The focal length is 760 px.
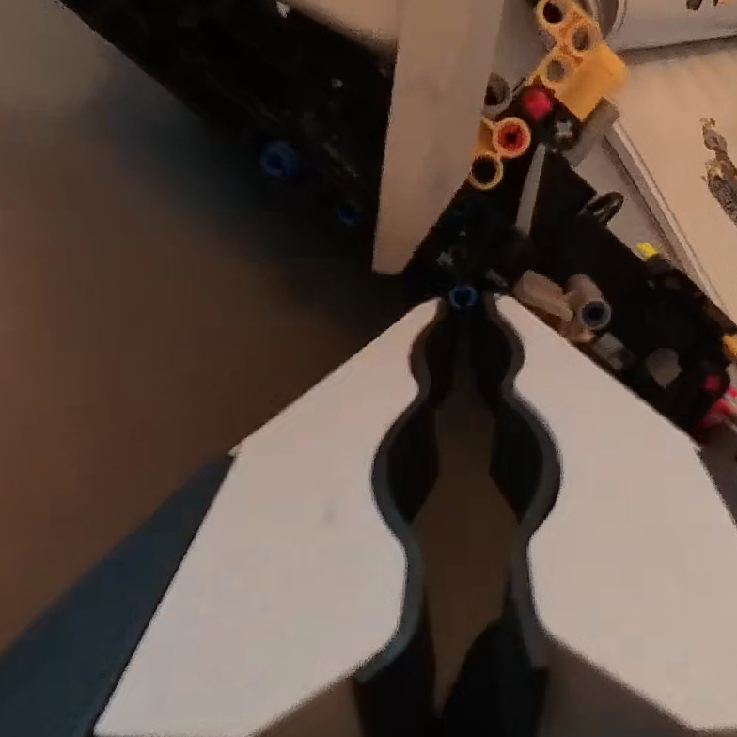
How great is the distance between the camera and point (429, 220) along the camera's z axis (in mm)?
145

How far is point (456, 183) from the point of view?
144 mm

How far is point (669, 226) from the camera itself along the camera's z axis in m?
0.291

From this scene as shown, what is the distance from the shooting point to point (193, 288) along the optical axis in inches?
7.03

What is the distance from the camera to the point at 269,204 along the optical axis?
0.652ft

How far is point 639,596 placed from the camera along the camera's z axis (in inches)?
2.86

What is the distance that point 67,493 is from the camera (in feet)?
0.489

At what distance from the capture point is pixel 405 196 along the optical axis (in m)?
0.139
